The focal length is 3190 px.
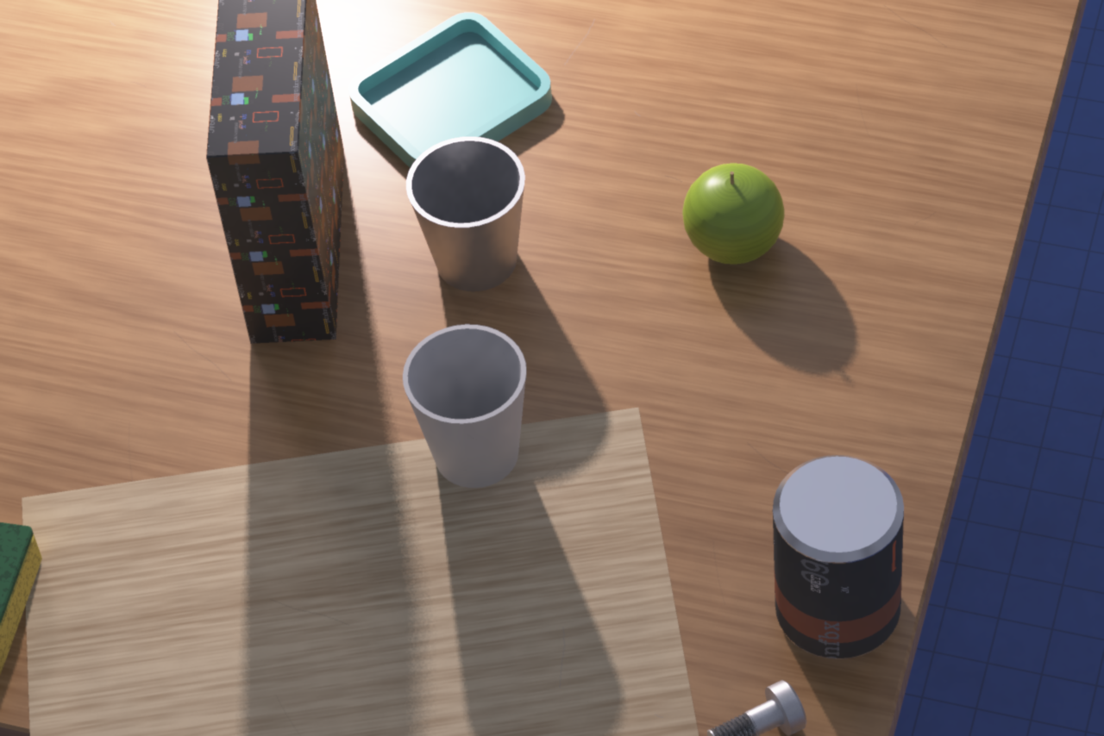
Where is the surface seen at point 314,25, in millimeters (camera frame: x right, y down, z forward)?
(-149, -215, 2003)

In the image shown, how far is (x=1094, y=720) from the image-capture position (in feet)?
8.466

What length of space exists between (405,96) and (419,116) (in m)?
0.021

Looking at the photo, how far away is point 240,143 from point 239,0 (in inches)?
4.66

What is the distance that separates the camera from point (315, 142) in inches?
77.89

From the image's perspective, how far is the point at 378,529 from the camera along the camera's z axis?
1.946 metres

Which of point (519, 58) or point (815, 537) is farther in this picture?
point (519, 58)

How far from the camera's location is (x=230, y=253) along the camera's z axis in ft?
6.457

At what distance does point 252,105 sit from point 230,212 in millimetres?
68

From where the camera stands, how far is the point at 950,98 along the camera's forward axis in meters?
2.126

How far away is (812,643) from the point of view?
6.090 ft

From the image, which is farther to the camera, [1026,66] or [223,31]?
[1026,66]

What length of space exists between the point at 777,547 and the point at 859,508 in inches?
2.10

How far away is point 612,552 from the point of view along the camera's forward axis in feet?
6.312

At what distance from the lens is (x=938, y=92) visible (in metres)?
2.130

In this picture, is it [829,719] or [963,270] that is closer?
[829,719]

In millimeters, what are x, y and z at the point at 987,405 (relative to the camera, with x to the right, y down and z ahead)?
(379, 33, 2779)
